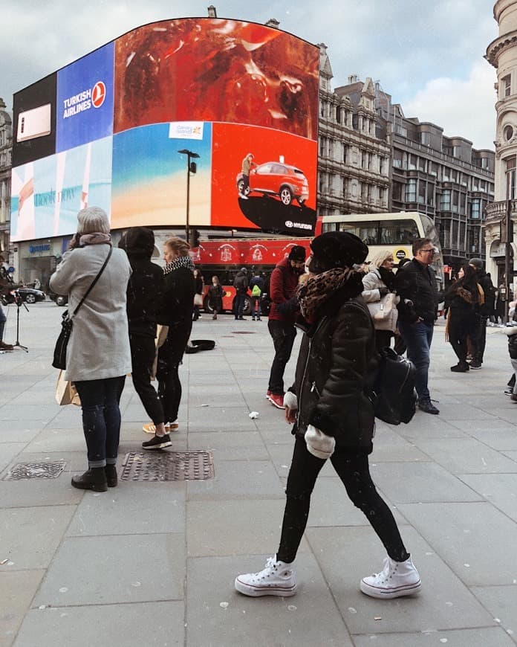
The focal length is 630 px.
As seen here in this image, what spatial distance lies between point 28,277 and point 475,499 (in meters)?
61.8

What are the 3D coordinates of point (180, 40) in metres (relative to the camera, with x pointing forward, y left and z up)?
(42.91, 5.36, 19.33)

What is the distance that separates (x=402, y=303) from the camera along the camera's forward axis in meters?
6.48

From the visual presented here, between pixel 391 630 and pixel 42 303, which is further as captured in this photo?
pixel 42 303

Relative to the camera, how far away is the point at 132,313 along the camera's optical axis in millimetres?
4887

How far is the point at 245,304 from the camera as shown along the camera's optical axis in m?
27.9

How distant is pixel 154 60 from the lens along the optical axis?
43.3 metres

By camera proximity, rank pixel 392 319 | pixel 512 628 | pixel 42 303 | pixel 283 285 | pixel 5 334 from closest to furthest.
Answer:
pixel 512 628
pixel 392 319
pixel 283 285
pixel 5 334
pixel 42 303

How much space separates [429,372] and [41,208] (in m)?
51.8

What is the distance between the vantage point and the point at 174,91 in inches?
1678

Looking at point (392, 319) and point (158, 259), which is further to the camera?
point (158, 259)

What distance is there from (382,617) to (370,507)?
1.45 ft

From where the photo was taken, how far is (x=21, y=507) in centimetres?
384

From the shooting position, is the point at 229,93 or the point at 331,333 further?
the point at 229,93

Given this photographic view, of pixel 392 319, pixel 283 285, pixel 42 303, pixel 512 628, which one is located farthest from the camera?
pixel 42 303

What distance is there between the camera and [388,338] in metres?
3.39

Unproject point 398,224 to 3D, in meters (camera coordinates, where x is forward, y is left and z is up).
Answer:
(25.17, -5.62, 3.98)

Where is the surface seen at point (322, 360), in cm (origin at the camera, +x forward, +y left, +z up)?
(269, -27, -16)

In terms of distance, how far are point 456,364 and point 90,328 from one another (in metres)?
8.33

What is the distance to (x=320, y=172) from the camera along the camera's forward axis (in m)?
60.6

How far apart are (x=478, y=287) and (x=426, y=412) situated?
13.3 feet

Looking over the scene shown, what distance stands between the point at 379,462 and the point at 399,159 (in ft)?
239

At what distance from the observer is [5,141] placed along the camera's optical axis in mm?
75312
